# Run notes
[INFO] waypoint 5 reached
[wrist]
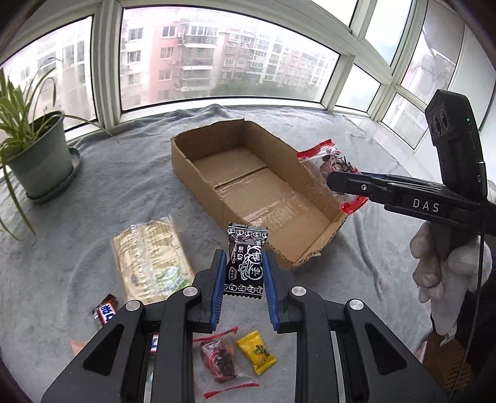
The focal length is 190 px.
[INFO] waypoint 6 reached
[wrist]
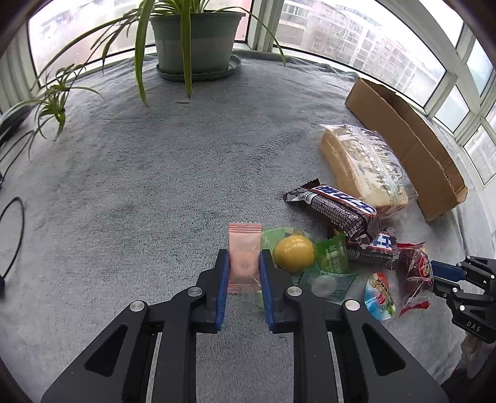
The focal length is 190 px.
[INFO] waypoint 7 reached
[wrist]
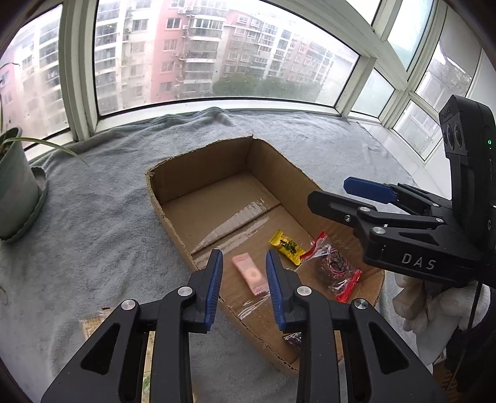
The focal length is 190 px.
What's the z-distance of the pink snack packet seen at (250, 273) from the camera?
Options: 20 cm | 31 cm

20 cm

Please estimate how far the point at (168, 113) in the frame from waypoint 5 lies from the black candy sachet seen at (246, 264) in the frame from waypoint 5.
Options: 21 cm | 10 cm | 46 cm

46 cm

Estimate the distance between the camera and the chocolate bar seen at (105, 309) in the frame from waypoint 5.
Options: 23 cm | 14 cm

14 cm

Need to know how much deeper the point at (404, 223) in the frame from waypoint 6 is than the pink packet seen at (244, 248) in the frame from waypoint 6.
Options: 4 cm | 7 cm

4 cm

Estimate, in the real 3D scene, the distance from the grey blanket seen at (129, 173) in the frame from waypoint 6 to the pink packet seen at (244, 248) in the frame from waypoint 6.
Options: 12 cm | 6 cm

12 cm

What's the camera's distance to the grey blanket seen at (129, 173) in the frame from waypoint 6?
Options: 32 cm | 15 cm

15 cm

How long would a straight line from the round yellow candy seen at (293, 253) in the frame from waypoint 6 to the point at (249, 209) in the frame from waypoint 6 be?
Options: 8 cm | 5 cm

5 cm

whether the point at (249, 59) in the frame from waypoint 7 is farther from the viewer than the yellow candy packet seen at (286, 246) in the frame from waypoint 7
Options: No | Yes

Yes

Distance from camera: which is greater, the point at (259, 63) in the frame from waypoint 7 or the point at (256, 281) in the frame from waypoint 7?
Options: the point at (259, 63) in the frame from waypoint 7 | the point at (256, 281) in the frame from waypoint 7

the point at (259, 63) in the frame from waypoint 7

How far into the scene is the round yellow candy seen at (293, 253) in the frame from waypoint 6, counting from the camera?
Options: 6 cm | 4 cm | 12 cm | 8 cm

12 cm

